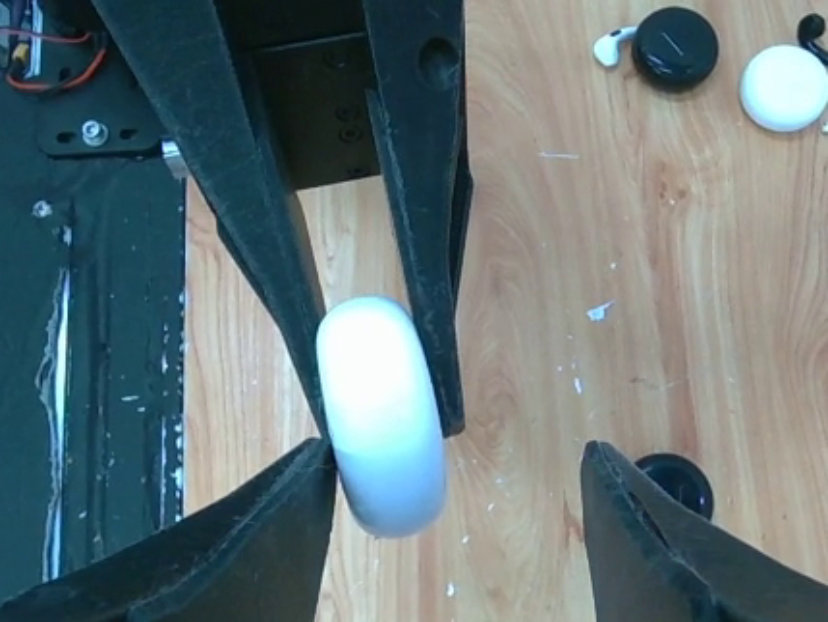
Query: Moving forward 80 centimetres along where it's aimed, does the hand stay short of the stray earbud at <811, 28>?
Result: nope
Query: left/right distance from the fingertips to the stray earbud at <811, 28>
Use cm. No need to be exact. Use a full sentence.
Result: The lateral move that lines the hand up with the stray earbud at <811, 28> is 19 centimetres right.
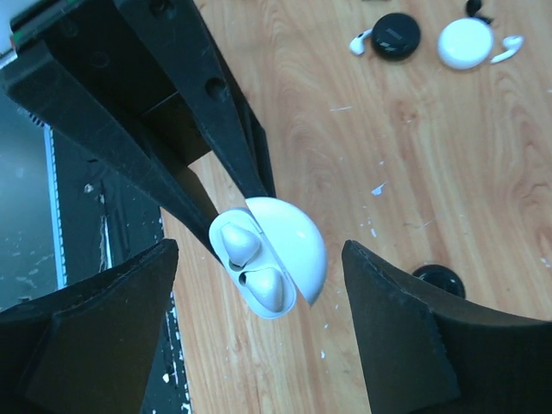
Query: Moving forward 50 centimetres along where it's aimed, does the hand stay short of the black puck at <395, 34>?
Result: nope
Query: left/right distance from the fingertips to the black puck at <395, 34>
Use cm. No need to be exact. Use a full sentence.
Result: The lateral move that lines the hand up with the black puck at <395, 34> is 13 centimetres right.
